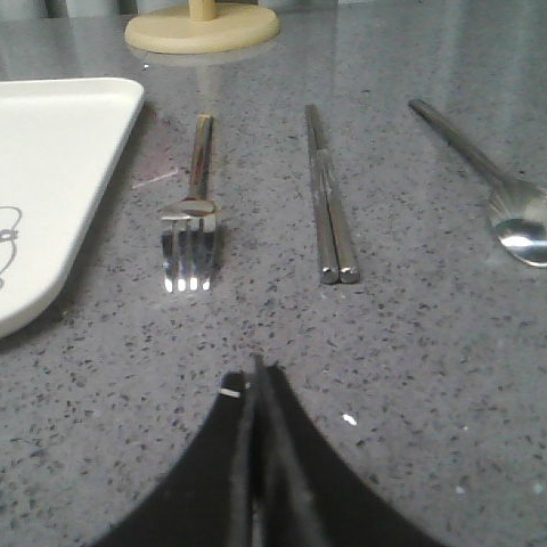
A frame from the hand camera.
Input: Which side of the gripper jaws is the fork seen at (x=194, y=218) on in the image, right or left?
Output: left
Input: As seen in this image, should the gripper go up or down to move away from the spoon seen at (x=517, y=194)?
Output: down
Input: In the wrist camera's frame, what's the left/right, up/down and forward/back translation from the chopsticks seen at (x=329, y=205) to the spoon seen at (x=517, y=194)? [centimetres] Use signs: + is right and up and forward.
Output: [+7.9, +0.3, -1.8]
